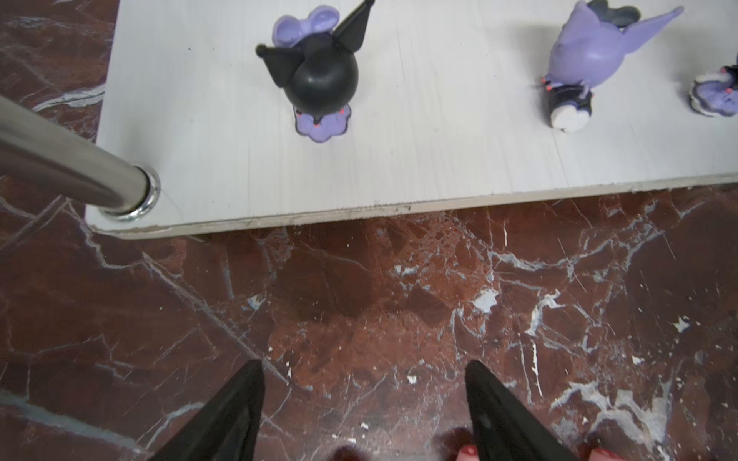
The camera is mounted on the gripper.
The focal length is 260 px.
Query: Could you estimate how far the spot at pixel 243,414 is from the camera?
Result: approx. 8 centimeters
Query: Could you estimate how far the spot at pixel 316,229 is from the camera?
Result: approx. 20 centimeters
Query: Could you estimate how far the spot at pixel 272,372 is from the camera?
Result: approx. 18 centimeters
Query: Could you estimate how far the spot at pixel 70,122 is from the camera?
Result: approx. 21 centimeters
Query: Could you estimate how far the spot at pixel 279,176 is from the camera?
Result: approx. 14 centimeters
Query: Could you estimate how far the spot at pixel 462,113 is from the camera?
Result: approx. 16 centimeters
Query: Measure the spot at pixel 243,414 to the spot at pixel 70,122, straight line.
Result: approx. 28 centimeters
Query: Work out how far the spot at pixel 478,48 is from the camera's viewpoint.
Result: approx. 18 centimeters
